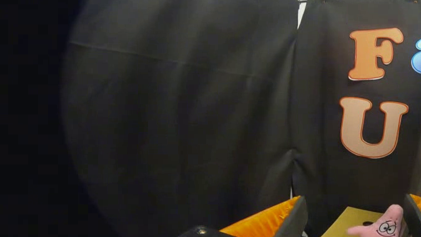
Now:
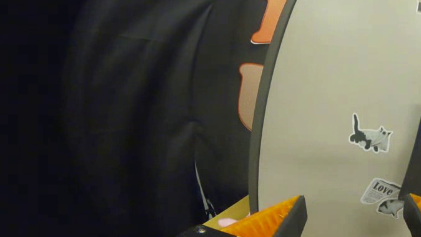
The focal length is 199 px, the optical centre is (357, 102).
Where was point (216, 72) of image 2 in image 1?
[313, 105]
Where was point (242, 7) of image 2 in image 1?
[326, 43]
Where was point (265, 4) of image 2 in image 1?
[353, 43]
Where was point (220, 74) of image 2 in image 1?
[316, 106]
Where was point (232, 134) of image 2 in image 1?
[331, 161]
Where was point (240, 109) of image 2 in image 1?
[343, 139]
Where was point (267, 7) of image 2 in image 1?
[356, 46]
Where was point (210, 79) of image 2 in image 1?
[308, 111]
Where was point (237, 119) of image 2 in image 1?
[341, 147]
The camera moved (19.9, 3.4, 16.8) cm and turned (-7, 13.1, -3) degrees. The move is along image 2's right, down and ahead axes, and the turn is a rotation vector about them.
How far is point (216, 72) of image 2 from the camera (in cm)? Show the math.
Match in image 1: (313, 105)
Lens distortion: too large to triangulate
Estimated depth ≈ 71.0 cm
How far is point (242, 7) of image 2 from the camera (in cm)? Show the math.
Match in image 1: (326, 43)
Lens distortion: too large to triangulate
Estimated depth ≈ 73.9 cm
